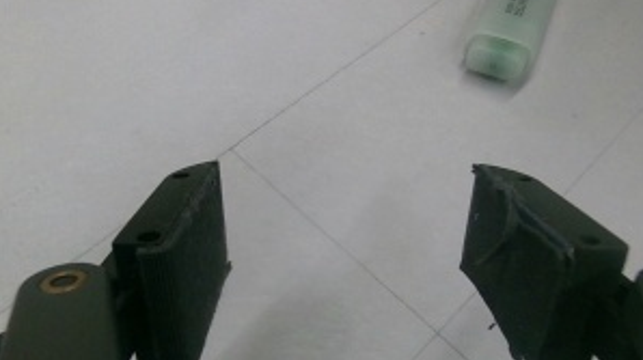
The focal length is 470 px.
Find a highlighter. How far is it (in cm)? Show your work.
Position in the image: (514, 18)
Edge pixels: (480, 15), (543, 38)
Span in the image = sqrt((543 - 480)^2 + (38 - 15)^2) = 67 px
Physical span: about 2.4 cm
Depth = focal length * physical span / span in the image = 470 * 2.4 / 67 = 16.8 cm
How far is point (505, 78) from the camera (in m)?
0.17
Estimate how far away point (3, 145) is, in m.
0.17
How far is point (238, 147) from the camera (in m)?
0.16
